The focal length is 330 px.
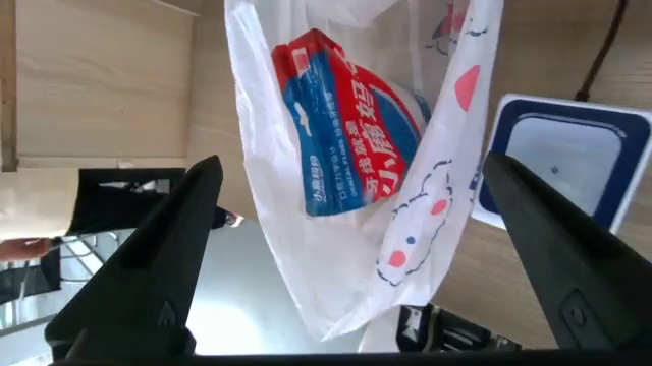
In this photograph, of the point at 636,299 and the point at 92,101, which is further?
the point at 92,101

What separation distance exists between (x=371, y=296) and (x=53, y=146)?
1.787 feet

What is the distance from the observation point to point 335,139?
26.3 centimetres

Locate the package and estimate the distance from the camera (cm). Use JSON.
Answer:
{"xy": [346, 121], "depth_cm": 26.8}

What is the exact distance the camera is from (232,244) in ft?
6.051

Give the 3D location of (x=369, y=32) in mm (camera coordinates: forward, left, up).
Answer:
(340, -44, 154)

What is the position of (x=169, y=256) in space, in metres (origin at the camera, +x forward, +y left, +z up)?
(0.083, 0.039, -0.019)

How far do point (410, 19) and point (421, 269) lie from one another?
9.62 inches

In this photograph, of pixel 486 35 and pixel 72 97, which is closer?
pixel 486 35

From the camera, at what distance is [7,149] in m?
0.473

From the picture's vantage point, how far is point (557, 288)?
8.7 cm

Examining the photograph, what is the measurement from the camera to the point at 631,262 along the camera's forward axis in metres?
0.074

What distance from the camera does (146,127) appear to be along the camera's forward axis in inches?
23.91

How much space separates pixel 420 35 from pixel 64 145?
551mm

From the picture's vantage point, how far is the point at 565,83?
0.899 feet

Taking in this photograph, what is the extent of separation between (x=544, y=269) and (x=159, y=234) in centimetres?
10.5

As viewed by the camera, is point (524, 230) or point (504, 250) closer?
point (524, 230)

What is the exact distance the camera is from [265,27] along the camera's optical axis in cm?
25.7

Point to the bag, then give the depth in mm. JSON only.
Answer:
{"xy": [447, 212], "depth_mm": 244}
